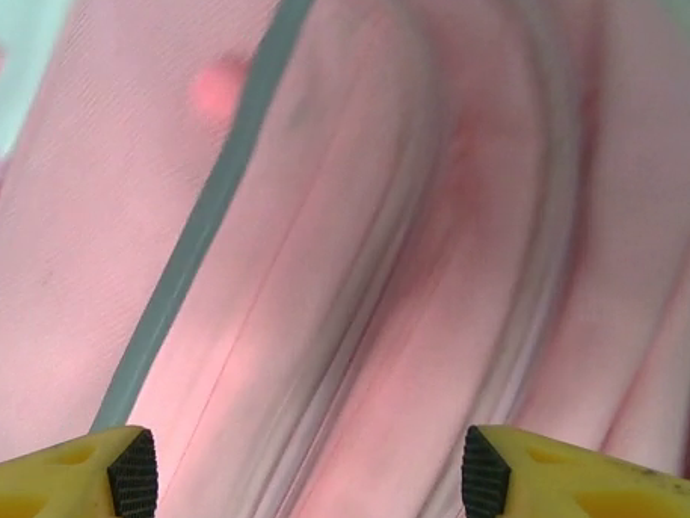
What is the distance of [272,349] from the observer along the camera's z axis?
0.15m

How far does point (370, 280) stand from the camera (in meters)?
0.15

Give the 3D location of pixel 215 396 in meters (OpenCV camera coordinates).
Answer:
(-0.035, 0.037, 0.160)

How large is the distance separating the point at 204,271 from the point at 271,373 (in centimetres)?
3.3

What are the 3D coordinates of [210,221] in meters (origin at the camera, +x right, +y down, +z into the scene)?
(-0.037, -0.010, 0.160)

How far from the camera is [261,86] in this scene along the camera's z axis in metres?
0.15

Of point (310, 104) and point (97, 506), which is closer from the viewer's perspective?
point (97, 506)

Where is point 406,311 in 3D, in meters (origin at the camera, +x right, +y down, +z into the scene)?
(0.016, 0.014, 0.159)

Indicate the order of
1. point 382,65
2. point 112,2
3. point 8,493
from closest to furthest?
point 8,493 → point 382,65 → point 112,2

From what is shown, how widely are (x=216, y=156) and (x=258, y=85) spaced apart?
0.02 m

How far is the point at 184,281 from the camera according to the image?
16.3 centimetres

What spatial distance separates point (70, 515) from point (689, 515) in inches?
2.64

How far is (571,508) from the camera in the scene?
0.225ft

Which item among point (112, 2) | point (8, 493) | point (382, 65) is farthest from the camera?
point (112, 2)

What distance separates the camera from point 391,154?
0.476 feet

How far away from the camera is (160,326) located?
0.546 ft

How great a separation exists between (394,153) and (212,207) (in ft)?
0.17

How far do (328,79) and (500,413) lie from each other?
0.10 m

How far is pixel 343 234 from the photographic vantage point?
0.15 m

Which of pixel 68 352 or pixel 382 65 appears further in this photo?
pixel 68 352

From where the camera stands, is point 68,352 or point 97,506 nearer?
point 97,506

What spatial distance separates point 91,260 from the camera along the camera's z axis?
183 mm

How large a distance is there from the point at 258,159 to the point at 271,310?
0.04 m
